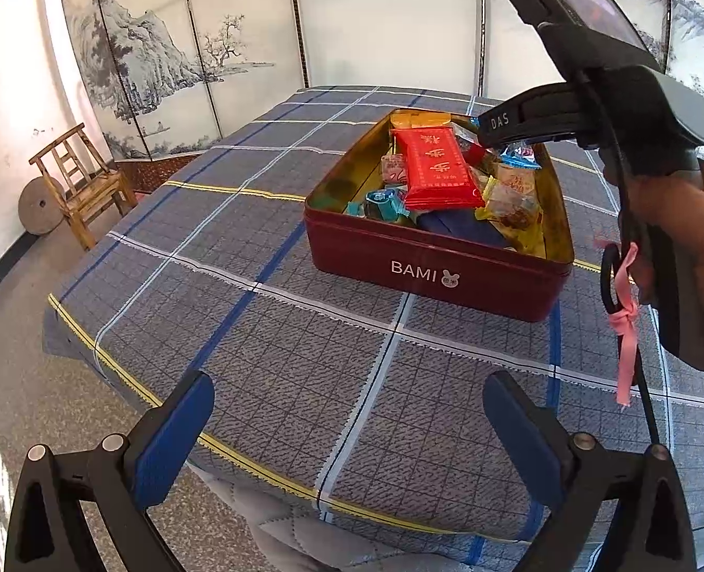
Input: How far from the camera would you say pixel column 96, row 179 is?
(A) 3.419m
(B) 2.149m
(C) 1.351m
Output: C
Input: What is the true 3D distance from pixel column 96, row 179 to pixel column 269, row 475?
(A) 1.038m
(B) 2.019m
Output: B
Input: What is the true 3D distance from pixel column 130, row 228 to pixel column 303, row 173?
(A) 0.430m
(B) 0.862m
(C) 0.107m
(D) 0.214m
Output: D
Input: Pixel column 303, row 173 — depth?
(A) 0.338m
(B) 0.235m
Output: A
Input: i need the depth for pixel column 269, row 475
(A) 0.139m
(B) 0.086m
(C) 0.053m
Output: A
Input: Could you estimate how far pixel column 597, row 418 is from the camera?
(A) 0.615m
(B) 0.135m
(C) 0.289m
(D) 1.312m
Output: B
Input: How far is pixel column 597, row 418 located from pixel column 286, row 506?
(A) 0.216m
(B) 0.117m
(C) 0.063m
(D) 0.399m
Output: A
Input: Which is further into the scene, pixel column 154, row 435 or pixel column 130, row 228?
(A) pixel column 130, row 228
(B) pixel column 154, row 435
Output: A
